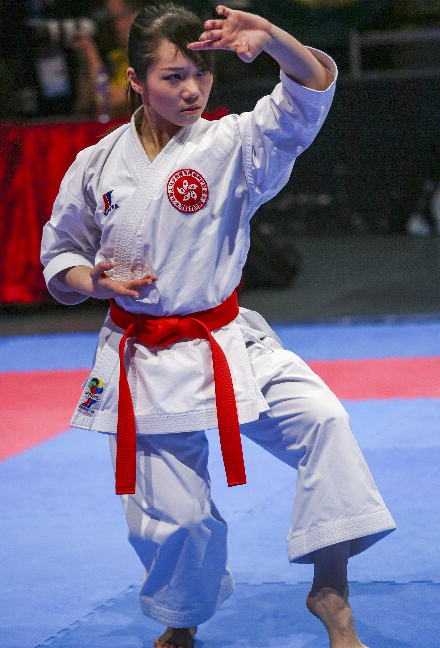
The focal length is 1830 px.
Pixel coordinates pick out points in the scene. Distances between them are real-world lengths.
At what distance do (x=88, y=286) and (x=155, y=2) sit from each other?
11.0 meters

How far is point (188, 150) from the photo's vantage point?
424 centimetres

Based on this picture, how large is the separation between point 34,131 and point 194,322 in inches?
365

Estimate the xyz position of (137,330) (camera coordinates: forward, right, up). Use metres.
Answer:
(4.36, -0.20, -0.02)

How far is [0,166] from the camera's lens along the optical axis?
13.5m

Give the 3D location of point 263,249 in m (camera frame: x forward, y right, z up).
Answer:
(15.21, 0.36, 0.62)

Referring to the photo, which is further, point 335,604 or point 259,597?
point 259,597

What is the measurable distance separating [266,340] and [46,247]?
23.0 inches

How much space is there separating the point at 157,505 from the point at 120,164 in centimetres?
81

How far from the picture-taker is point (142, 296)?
4239mm

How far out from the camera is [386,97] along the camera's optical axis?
20.9 metres

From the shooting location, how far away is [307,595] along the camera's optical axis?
482 cm

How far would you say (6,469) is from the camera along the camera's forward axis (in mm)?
7509

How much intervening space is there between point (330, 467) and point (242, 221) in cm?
66

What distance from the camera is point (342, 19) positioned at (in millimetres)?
15234

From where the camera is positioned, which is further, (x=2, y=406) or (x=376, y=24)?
(x=376, y=24)

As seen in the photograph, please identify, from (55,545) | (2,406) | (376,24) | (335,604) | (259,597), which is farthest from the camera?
(376,24)

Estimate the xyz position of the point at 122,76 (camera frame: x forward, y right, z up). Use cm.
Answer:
(1364, -73, 185)

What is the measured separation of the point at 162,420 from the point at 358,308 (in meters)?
9.05

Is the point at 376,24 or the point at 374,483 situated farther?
the point at 376,24

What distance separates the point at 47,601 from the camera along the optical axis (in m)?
5.05

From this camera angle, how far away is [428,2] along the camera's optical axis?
2040 centimetres

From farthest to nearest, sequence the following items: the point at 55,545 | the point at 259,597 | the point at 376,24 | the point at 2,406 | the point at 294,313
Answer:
the point at 376,24 > the point at 294,313 > the point at 2,406 > the point at 55,545 > the point at 259,597
